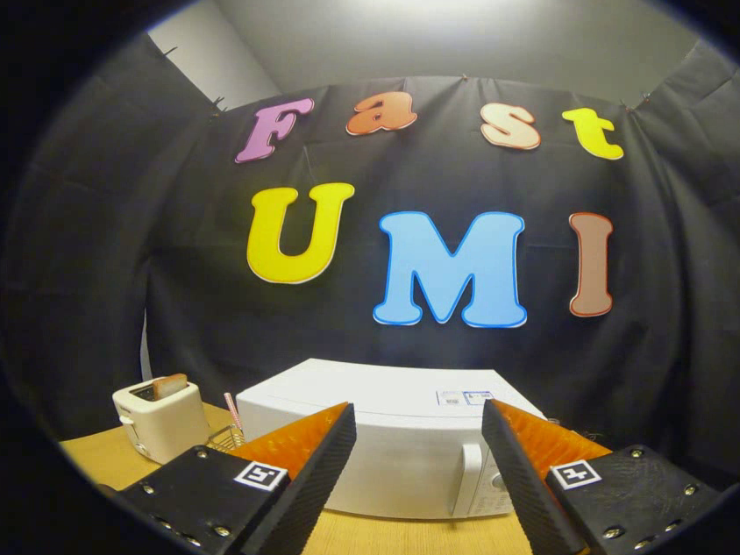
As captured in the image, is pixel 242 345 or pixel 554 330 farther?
pixel 242 345

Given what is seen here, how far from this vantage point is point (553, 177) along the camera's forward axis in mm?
601

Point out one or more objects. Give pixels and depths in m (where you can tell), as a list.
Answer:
- small sticker [469,396]: 0.360 m
- tabletop [387,552]
- microwave [396,439]: 0.286 m
- toaster [161,420]
- square black-and-white marker [259,475]: 0.067 m

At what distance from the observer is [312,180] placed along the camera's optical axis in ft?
2.48

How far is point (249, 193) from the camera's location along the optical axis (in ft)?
2.59

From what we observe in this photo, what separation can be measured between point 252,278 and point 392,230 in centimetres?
39.0

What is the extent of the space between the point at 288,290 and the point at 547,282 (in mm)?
613

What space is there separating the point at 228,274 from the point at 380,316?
17.60 inches

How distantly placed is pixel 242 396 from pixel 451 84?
1158mm

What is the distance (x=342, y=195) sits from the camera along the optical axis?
2.349ft

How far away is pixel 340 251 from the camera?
681 millimetres

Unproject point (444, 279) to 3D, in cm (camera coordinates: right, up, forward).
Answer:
(16.0, -0.4, 60.8)

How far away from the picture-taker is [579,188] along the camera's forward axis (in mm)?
577

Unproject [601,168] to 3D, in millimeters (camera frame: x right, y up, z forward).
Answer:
(645, 384, 573)

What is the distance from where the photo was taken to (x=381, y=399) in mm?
363

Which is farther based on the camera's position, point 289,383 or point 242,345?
point 242,345

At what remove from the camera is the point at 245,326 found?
0.71 meters

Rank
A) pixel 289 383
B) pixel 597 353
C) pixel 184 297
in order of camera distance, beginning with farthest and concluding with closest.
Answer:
pixel 184 297 > pixel 597 353 > pixel 289 383
